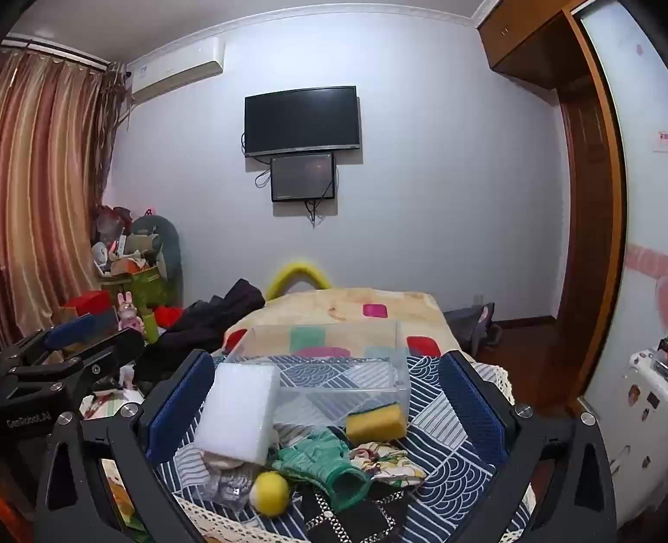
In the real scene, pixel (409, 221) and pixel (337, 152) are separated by 0.6 m, point to point.
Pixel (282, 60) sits 1.4 m from the camera.
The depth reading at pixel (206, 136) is 1.6 m.
